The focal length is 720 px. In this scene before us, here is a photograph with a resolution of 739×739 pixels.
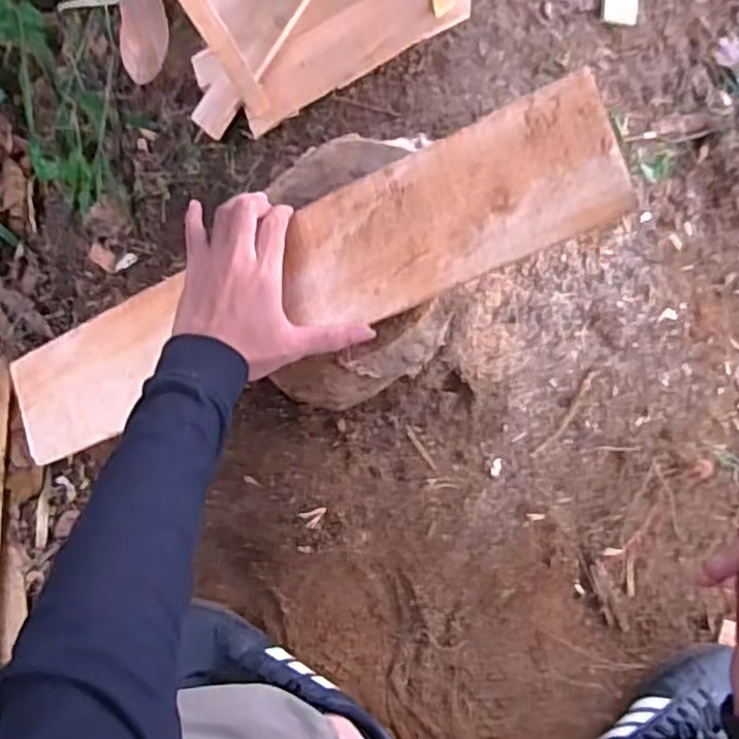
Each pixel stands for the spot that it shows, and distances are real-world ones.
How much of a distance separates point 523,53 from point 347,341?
1.396 feet

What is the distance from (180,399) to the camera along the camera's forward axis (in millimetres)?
478

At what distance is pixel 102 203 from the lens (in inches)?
33.40

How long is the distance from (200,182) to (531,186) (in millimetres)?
423

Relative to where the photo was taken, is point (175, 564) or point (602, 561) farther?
point (602, 561)

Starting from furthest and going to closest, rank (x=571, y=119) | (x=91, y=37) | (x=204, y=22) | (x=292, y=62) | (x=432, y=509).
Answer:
(x=91, y=37) → (x=292, y=62) → (x=432, y=509) → (x=204, y=22) → (x=571, y=119)

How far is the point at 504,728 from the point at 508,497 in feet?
0.757

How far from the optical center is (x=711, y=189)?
866mm

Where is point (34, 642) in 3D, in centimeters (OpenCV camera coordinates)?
(-15.6, 12.7, 31.3)

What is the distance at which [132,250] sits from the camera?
0.831 meters

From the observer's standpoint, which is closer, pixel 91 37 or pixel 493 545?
pixel 493 545

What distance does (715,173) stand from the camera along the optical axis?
87.1 cm

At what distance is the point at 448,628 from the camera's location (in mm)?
703

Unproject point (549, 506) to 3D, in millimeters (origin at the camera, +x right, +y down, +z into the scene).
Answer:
(177, 137, 720)

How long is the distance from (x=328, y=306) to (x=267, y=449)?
209mm

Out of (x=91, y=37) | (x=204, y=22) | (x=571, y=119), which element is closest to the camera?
(x=571, y=119)

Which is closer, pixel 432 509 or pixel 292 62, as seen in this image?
pixel 432 509

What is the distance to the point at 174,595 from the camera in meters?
0.393

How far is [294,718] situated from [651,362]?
0.490 m

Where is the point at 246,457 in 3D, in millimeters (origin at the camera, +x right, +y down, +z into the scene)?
(-126, 91, 721)

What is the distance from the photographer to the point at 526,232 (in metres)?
0.526

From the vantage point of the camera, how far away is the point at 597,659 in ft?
2.407

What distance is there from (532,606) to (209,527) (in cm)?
33.5
